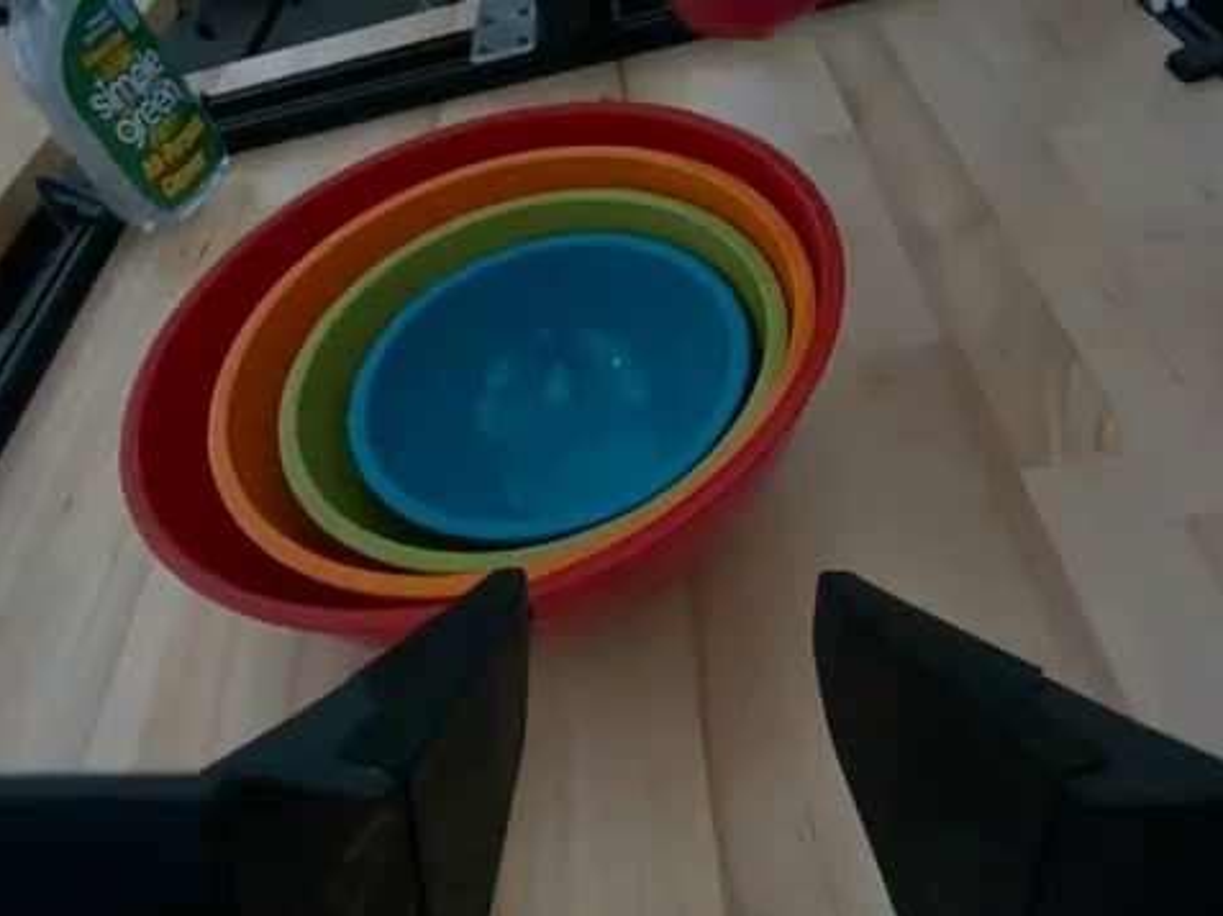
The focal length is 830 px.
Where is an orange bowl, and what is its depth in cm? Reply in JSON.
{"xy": [562, 168], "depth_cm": 36.5}
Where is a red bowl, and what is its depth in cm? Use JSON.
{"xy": [196, 540], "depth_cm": 27.1}
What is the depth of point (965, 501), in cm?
33.0
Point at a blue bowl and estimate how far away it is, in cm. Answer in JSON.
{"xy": [549, 383], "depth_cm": 37.8}
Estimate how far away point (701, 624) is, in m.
0.321
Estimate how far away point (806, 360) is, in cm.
25.2
